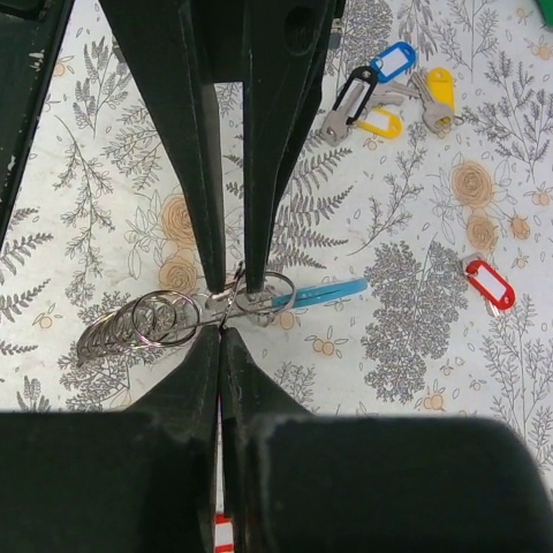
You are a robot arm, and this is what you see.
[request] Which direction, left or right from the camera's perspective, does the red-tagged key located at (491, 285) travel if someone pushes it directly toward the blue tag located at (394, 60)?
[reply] Left.
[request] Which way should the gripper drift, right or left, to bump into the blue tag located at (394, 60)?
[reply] Right.
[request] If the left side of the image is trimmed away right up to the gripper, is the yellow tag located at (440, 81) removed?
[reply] No.
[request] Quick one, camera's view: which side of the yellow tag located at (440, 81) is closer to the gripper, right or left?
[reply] Left.
